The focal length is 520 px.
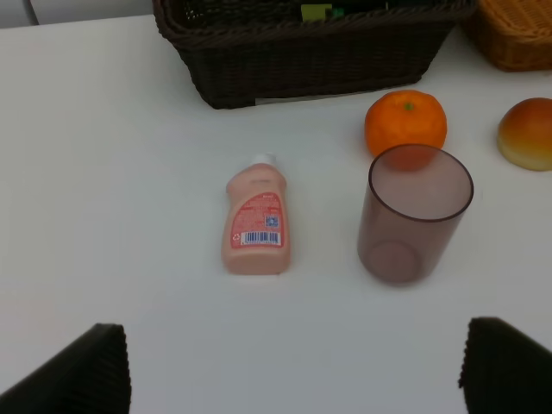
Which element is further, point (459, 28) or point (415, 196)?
point (459, 28)

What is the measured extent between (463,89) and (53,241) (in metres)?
0.430

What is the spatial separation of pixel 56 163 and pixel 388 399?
350mm

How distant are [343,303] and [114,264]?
0.607ft

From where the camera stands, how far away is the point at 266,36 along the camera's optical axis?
1.494ft

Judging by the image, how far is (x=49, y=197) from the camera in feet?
1.509

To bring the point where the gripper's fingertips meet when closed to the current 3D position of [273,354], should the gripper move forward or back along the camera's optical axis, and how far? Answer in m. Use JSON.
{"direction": "forward", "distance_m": 0.255}

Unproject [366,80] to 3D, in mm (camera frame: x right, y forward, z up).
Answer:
(87, 538, 133)

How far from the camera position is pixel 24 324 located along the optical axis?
1.273 feet

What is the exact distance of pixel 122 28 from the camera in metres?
0.610

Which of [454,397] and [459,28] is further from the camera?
[459,28]

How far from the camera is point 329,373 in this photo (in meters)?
0.371

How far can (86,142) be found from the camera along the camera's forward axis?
1.639 feet

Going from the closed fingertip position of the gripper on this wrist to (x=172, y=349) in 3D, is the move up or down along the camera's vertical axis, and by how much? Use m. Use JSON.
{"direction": "down", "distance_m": 0.071}

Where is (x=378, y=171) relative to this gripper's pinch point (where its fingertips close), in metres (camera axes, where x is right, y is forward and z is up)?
(0.066, 0.248, 0.058)

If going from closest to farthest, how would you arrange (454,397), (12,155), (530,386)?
(530,386) → (454,397) → (12,155)

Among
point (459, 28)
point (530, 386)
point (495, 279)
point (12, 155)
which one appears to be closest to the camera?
point (530, 386)

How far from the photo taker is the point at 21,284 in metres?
0.408

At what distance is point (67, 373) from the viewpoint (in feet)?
0.311

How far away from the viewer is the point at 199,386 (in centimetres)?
36.4

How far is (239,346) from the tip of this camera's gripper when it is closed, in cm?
27.0

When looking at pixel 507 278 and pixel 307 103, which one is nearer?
pixel 507 278

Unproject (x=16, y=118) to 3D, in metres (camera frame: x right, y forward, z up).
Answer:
(-0.258, 0.516, 0.090)

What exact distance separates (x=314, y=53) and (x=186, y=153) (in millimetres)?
152

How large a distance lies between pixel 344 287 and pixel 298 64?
219 millimetres

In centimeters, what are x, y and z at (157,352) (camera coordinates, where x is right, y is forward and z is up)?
(-8.9, 37.8, -10.2)

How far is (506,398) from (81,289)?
0.363m
